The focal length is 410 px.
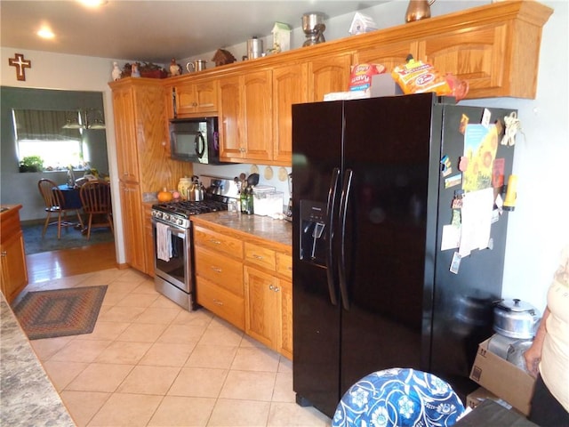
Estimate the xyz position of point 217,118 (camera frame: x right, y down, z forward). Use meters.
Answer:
(-0.60, -0.85, 3.65)

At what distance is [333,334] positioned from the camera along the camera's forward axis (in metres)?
2.14

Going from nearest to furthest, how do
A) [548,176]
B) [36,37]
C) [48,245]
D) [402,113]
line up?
[402,113] < [548,176] < [36,37] < [48,245]

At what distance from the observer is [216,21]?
10.2ft

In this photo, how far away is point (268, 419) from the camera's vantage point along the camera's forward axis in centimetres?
233

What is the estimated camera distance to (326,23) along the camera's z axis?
3.00 m

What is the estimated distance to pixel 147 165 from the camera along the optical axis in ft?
14.5

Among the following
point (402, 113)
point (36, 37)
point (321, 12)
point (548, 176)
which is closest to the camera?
point (402, 113)

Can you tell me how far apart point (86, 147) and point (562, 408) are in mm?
8544

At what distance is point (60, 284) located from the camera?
14.8 ft

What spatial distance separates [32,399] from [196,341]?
88.9 inches

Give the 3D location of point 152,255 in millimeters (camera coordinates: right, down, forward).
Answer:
(-1431, 458, 4430)

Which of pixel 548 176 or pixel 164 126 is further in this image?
pixel 164 126

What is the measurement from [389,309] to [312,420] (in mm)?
931

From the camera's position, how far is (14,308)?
3.81m

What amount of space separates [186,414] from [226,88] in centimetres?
250

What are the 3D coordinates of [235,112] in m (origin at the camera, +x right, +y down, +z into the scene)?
(-0.41, -0.85, 3.44)

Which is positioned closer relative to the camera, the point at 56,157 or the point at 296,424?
the point at 296,424

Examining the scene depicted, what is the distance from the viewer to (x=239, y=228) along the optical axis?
3.16 meters

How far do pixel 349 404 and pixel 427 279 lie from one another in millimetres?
825

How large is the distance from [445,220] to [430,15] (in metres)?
1.20

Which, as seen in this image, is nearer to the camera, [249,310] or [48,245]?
[249,310]

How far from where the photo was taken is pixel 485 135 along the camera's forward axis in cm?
190
